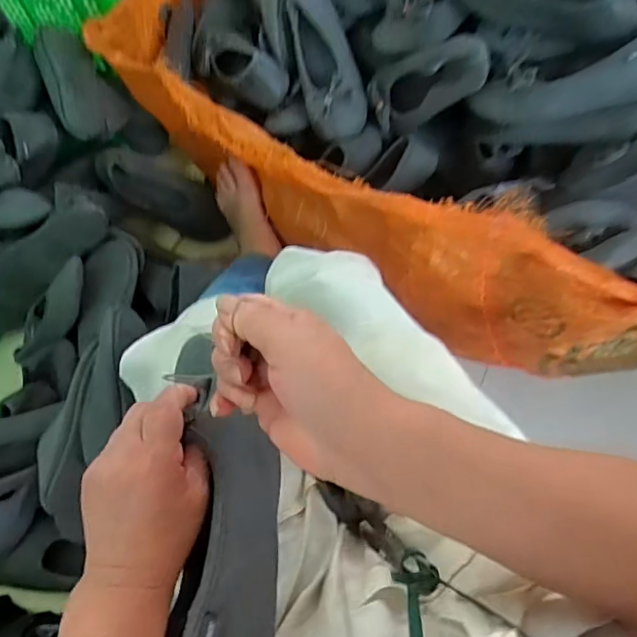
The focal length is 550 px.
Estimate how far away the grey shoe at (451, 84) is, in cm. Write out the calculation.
Edges: (374, 110), (489, 56)
Physical size across the view ≈ 18.2 cm
Size in the image = √((489 − 374)² + (110 − 56)²) = 127 px
Depth = focal length × physical size / size in the image = 550 × 18.2 / 127 = 78.8 cm
